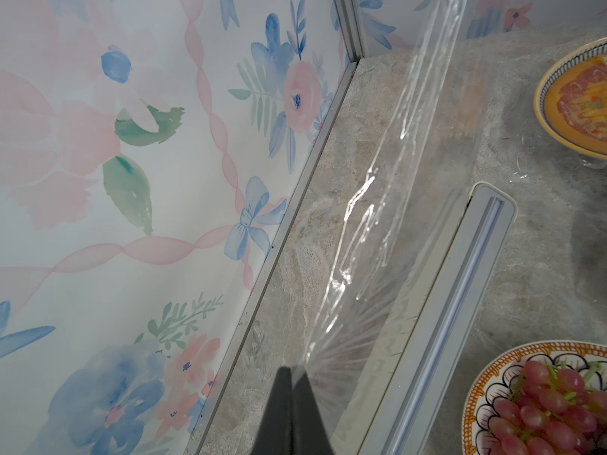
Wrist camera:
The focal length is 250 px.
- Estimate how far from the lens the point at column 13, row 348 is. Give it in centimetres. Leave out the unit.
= 21.9
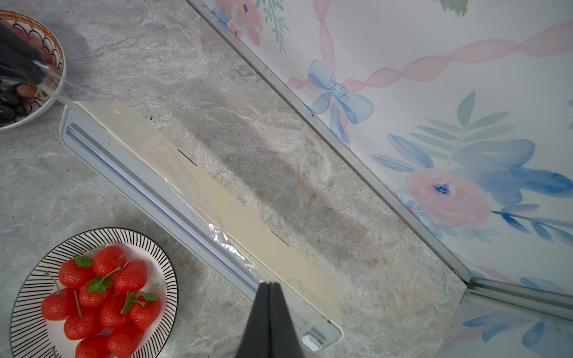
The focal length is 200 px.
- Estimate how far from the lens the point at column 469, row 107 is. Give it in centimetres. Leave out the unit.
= 26.2
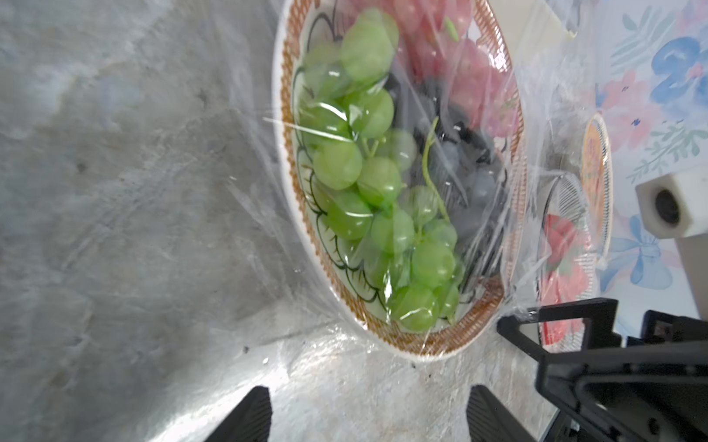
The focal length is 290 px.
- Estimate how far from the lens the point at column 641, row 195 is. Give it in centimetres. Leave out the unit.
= 16.1
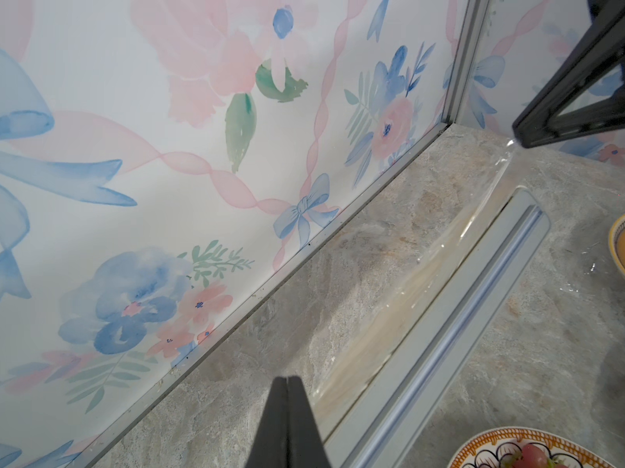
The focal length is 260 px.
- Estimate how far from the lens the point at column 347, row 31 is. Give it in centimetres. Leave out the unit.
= 38.4
